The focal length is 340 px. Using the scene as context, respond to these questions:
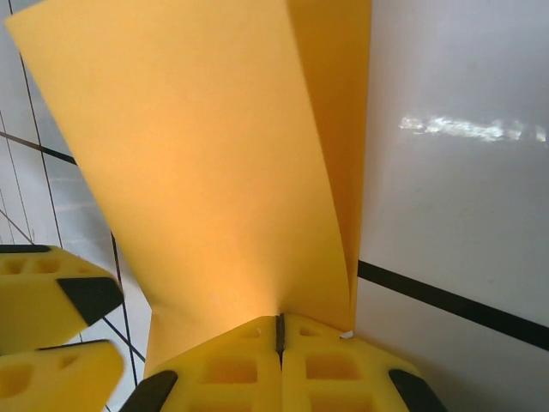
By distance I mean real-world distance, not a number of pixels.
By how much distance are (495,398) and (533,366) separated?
1.0cm

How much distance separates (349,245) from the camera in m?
0.073

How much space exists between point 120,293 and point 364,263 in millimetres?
117

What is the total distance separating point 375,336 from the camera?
7.5cm

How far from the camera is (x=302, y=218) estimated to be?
76mm

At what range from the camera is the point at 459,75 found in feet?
0.172

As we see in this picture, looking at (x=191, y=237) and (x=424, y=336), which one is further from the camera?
(x=191, y=237)

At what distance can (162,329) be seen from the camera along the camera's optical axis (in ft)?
0.482

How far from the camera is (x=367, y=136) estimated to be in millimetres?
65

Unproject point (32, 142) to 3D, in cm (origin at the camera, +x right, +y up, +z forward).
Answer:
(-16.8, 4.7, 23.3)

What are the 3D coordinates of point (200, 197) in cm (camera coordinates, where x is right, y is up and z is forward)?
(-2.1, 0.3, 9.9)

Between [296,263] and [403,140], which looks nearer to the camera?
[403,140]

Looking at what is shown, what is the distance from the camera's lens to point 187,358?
6.8cm

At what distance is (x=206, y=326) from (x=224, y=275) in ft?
0.101

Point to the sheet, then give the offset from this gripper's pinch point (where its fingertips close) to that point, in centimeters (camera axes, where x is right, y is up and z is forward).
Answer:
(214, 154), offset (-1.7, 4.8, -0.7)

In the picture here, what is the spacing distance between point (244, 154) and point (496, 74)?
0.050 m

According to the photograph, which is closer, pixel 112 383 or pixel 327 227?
pixel 327 227

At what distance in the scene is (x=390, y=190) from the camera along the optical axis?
0.065 meters
